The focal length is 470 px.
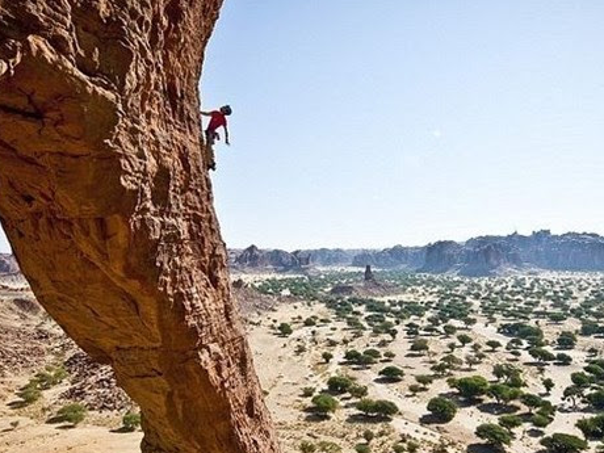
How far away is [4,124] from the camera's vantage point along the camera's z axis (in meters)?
5.81

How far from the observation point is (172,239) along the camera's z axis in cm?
813

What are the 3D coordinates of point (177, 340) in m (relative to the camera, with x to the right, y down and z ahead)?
(-2.42, 2.21, 8.67)

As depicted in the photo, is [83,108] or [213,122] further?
[213,122]

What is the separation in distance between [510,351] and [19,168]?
2634 inches

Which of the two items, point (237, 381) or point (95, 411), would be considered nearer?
point (237, 381)

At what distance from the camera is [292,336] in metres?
67.9

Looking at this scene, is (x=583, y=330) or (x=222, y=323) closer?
(x=222, y=323)

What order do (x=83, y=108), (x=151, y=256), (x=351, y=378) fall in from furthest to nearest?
(x=351, y=378) > (x=151, y=256) > (x=83, y=108)

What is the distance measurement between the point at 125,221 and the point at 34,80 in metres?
2.46

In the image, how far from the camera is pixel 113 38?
246 inches

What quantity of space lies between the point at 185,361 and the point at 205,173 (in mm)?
3736

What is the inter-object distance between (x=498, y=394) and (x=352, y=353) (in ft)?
56.6

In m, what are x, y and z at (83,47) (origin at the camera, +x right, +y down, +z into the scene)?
(-2.89, -2.34, 5.92)

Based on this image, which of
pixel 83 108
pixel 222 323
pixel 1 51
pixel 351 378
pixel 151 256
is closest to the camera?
pixel 1 51

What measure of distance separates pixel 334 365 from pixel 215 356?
1784 inches

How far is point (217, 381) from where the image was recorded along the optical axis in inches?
361

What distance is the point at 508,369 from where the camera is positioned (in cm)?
5050

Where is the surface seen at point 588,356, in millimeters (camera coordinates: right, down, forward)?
(35243, 16336, 61275)

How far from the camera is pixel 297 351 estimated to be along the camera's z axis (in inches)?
2269

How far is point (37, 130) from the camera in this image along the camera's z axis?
6010mm

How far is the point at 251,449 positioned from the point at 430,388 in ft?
129

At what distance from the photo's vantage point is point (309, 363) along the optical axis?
173 ft
